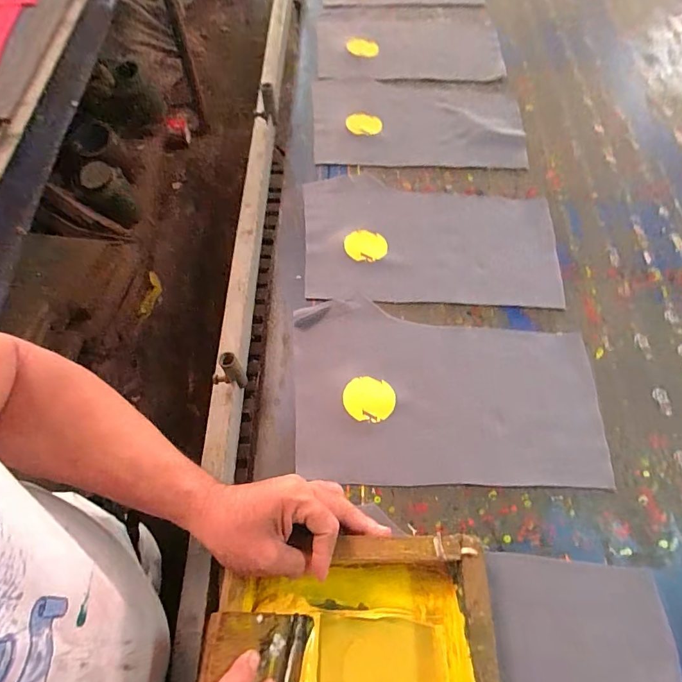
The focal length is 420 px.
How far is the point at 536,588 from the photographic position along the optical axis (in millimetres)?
412

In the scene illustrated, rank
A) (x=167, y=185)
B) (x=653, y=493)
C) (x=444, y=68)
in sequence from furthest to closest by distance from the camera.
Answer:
(x=167, y=185)
(x=444, y=68)
(x=653, y=493)

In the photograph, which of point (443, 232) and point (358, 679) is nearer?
point (358, 679)

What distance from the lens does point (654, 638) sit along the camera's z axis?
391 millimetres

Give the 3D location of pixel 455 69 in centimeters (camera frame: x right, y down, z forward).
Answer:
(21.0, -49.9, 83.6)

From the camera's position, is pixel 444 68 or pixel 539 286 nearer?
pixel 539 286

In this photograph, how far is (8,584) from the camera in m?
0.234

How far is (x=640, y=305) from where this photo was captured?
58.7 cm

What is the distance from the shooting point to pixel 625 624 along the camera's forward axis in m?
0.397

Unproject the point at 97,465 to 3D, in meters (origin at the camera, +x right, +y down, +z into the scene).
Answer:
(-0.214, 0.110, 0.353)

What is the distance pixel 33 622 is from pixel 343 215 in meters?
0.585

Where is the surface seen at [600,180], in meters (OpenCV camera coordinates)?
(0.405, -0.248, 0.701)

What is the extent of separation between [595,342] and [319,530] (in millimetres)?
428

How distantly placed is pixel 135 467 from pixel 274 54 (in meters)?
0.908

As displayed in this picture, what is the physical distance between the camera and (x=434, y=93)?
81.5 centimetres

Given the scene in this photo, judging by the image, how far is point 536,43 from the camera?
35.32 inches

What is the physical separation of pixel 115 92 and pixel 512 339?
1.891 m

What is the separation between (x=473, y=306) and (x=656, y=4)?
0.995 meters

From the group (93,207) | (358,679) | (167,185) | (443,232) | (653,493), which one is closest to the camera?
(358,679)

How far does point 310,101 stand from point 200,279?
1.091 metres

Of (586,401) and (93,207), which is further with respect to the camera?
(93,207)

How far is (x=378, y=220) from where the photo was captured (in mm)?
648

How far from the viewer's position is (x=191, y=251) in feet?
5.830
